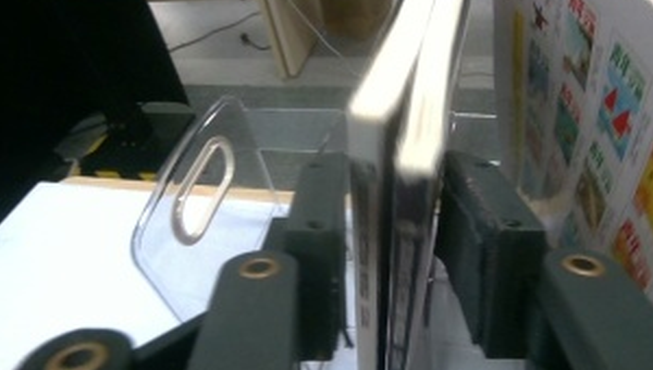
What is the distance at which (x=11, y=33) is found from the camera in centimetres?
133.3

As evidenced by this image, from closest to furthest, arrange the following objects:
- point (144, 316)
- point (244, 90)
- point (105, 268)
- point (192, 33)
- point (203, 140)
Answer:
point (203, 140)
point (144, 316)
point (105, 268)
point (244, 90)
point (192, 33)

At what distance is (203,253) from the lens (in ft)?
1.056

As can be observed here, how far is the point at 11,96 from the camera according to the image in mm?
1369

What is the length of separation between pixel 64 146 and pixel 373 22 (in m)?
1.218

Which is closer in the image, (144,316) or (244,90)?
(144,316)

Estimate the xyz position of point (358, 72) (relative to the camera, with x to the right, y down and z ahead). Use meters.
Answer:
(0.120, -0.421, 1.755)

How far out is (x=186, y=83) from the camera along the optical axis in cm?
191.8

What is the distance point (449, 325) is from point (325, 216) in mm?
284

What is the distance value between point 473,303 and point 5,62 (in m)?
1.587

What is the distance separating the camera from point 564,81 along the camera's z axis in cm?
16.5

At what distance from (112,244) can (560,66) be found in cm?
42.5

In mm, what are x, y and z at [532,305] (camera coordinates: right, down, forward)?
(32, 19, 73)

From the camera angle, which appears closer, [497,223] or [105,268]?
[497,223]

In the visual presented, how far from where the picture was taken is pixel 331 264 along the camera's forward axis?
0.075 meters

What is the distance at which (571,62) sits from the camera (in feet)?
0.510

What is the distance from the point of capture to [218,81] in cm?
188.9

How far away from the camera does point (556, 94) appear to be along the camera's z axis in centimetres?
17.5

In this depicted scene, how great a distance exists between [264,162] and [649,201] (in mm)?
318

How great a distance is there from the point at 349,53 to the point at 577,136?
177.6 centimetres

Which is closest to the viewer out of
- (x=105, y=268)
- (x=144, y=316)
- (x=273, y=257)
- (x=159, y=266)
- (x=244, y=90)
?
(x=273, y=257)

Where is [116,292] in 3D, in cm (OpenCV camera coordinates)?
(-18.0, 9.2, 42.2)

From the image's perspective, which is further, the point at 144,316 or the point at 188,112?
the point at 188,112
